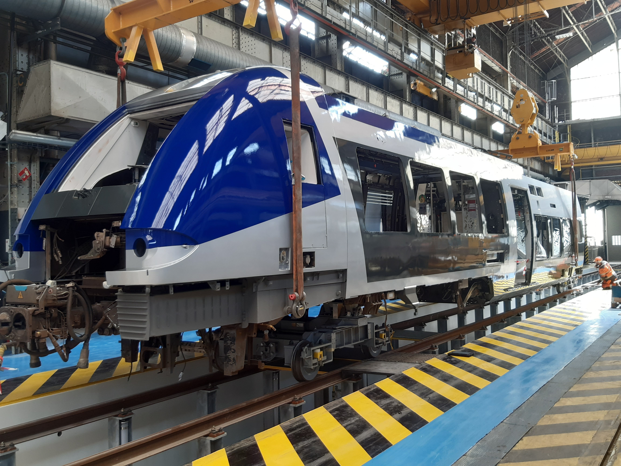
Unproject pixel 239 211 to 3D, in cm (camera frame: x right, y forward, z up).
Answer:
(-56, 391, 17)

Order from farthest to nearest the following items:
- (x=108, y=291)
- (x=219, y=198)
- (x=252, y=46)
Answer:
(x=252, y=46)
(x=108, y=291)
(x=219, y=198)

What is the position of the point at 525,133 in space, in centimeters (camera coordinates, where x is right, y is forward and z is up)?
(594, 1380, 274)

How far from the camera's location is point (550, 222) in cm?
1280

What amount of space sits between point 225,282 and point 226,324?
0.38m

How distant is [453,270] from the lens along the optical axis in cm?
707

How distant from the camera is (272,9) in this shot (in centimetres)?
437

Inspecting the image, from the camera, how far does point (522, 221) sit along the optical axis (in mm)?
12781

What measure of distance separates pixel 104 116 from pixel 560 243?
11.7 meters

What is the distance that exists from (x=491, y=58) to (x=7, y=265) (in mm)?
24866

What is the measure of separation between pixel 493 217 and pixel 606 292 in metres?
6.17

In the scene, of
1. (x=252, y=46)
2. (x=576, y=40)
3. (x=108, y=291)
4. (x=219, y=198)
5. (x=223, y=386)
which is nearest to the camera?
(x=219, y=198)

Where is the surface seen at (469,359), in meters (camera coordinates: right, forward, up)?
(1.89, 5.93, -1.50)

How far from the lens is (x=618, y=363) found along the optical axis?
19.0 feet

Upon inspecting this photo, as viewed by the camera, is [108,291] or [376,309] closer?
[108,291]

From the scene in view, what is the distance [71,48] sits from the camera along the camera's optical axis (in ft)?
32.4

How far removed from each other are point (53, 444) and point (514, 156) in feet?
42.6

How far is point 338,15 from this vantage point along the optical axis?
46.2ft

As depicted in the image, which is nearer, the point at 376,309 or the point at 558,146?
the point at 376,309

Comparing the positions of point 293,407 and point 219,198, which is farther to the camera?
point 293,407

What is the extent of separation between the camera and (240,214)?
392 cm

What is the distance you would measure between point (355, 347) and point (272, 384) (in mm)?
1199

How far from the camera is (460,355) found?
615 cm
